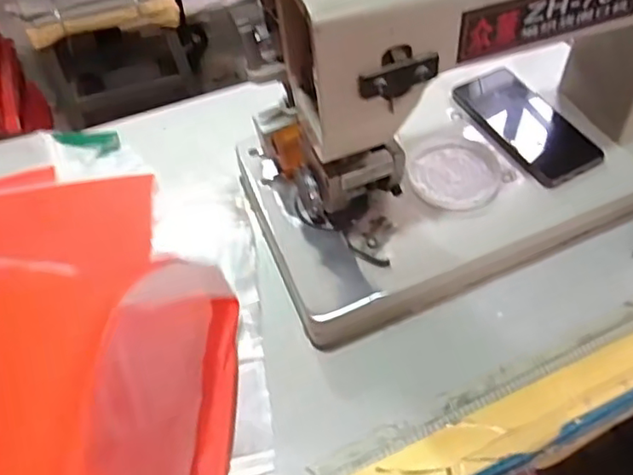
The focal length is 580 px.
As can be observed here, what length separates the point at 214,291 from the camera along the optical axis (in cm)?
54.2

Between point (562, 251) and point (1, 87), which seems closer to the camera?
point (562, 251)

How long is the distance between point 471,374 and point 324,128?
25.2 cm

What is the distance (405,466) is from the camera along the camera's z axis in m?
0.47

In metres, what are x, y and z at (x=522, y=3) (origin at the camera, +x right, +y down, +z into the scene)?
(0.149, -0.167, 0.389)

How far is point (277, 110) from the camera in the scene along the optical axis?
548mm

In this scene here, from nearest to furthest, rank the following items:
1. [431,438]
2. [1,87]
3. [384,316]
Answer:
[431,438]
[384,316]
[1,87]

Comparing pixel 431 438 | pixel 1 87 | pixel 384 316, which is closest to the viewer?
pixel 431 438

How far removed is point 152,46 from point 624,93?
1.85 m

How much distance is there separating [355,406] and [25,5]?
4.141 feet

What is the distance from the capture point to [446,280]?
1.725ft

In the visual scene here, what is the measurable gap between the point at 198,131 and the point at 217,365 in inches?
11.96

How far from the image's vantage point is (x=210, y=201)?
63.0 centimetres

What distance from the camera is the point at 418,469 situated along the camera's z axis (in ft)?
1.52

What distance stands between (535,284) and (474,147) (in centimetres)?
15.2

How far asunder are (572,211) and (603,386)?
0.537ft

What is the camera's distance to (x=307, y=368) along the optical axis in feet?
1.72

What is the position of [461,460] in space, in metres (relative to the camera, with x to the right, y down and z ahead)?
(0.116, 0.174, 0.462)

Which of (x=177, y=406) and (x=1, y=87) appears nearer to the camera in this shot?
(x=177, y=406)

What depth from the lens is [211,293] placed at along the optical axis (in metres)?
0.54

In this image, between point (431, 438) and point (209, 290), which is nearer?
point (431, 438)

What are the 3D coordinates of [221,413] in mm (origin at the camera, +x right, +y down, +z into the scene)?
(-72, 138, 489)

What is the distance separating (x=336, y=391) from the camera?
51.0cm
